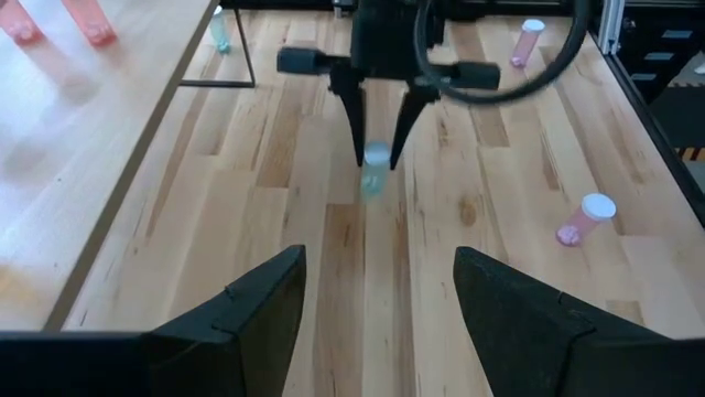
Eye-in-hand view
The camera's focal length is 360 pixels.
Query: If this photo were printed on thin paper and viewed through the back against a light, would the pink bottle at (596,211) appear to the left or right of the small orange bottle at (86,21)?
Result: Left.
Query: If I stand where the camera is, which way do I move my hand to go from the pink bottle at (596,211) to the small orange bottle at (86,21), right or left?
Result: Left.
